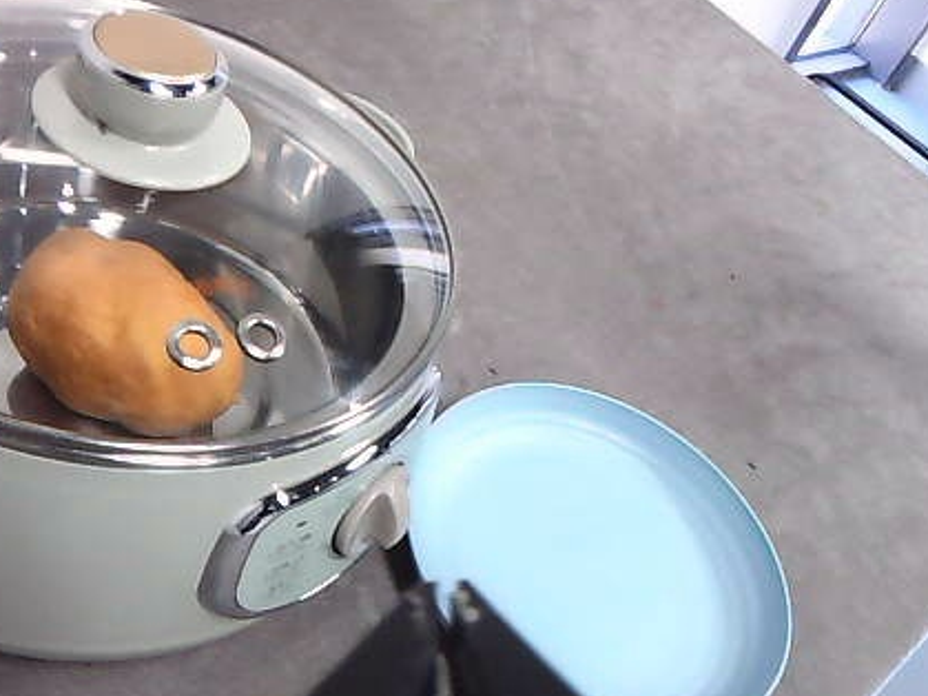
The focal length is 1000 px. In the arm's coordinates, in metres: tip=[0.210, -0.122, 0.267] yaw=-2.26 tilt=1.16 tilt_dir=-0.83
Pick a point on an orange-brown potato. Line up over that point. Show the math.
Orange-brown potato: pixel (96, 300)
Where the gripper would land: below the picture
Gap right in the picture ≈ -0.082 m
Gap up in the picture ≈ 0.205 m
Picture right, in the arm's axes = (cos(yaw), sin(yaw)) = (cos(-2.26), sin(-2.26)) = (-0.636, -0.772)
Picture up, in the arm's axes = (-sin(yaw), cos(yaw)) = (0.772, -0.636)
Move = gap right × picture right + gap up × picture up = -0.082 × (-0.636, -0.772) + 0.205 × (0.772, -0.636) = (0.210, -0.067) m
New position = tip + move = (0.210, -0.122) + (0.210, -0.067) = (0.420, -0.189) m
Length of the move = √(0.210² + (-0.067)²) = 0.220 m
Lined up before the move (within 0.02 m)? 0.220 ≥ 0.02, so no
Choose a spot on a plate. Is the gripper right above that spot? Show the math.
Plate: pixel (616, 548)
Where the gripper would land: below the picture
Gap right in the picture ≈ 0.171 m
Gap up in the picture ≈ 0.231 m
Picture right, in the arm's axes = (cos(yaw), sin(yaw)) = (cos(-2.26), sin(-2.26)) = (-0.636, -0.772)
Picture up, in the arm's axes = (-sin(yaw), cos(yaw)) = (0.772, -0.636)
Move = gap right × picture right + gap up × picture up = 0.171 × (-0.636, -0.772) + 0.231 × (0.772, -0.636) = (0.070, -0.279) m
New position = tip + move = (0.210, -0.122) + (0.070, -0.279) = (0.280, -0.401) m
Length of the move = √(0.070² + (-0.279)²) = 0.288 m
Lined up (within 0.02 m)? 0.288 ≥ 0.02, so no
